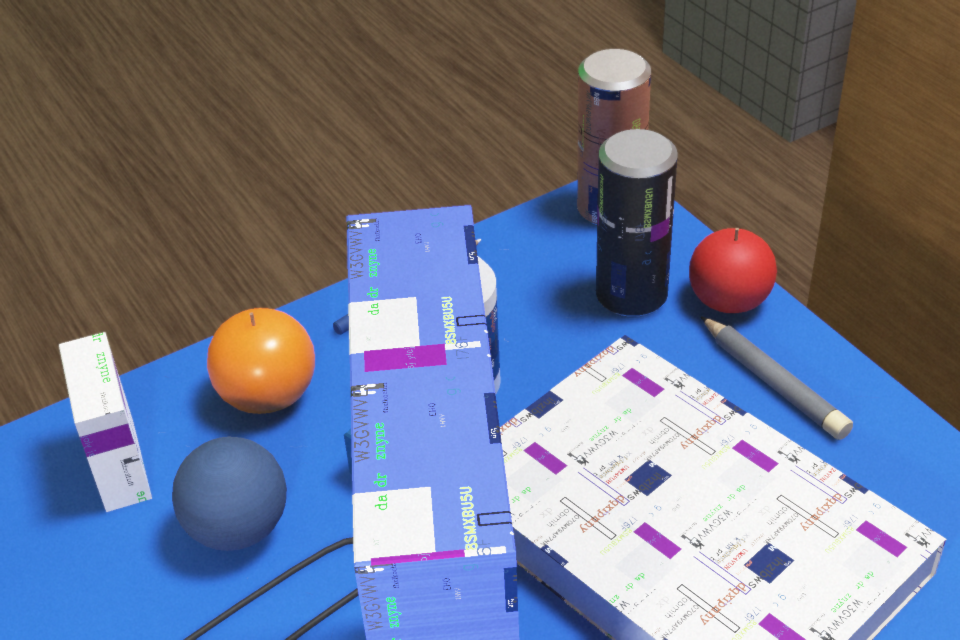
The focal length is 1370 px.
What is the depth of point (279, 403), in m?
0.917
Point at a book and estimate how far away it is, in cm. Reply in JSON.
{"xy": [698, 515], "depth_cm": 82.0}
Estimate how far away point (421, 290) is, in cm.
57.8
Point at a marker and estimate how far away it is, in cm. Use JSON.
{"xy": [780, 380], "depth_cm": 92.8}
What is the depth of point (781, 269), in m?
2.163
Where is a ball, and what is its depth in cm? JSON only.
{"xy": [229, 493], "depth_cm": 81.3}
